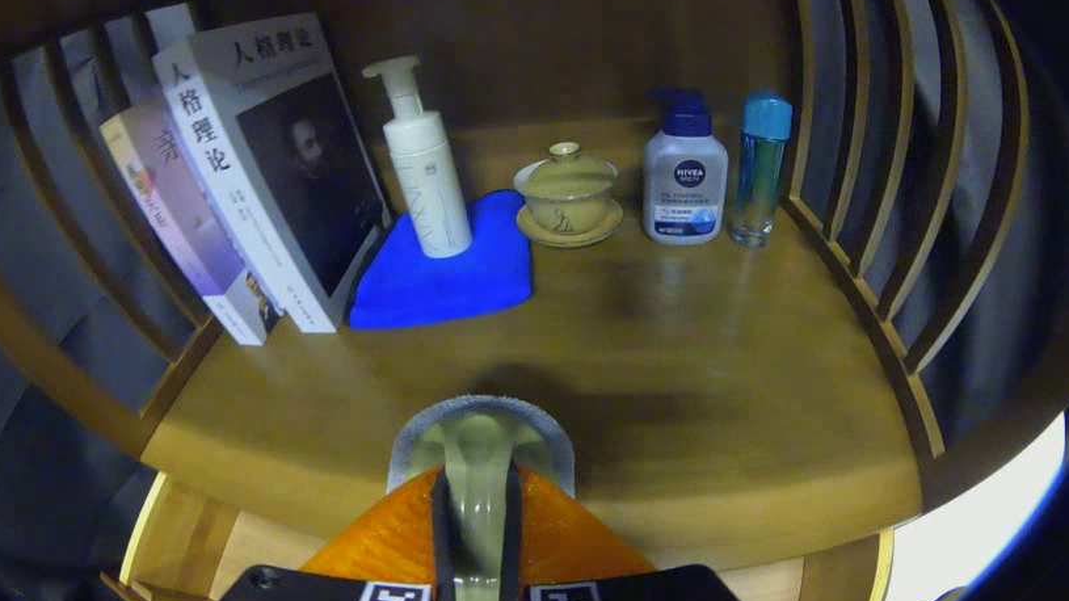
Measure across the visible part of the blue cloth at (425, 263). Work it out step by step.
Actual size ≈ 12.9 cm
Endpoints: (362, 275), (529, 245)
Apparent size = √((529 - 362)² + (275 - 245)²) = 170 px
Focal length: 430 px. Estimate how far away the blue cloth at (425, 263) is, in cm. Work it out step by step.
Depth = focal length × actual size / apparent size = 430 × 12.9 / 170 = 32.6 cm
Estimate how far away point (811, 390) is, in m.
0.193
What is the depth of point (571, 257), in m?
0.333
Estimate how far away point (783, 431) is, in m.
0.180
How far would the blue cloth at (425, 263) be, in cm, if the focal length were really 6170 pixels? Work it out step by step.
Depth = focal length × actual size / apparent size = 6170 × 12.9 / 170 = 468.2 cm
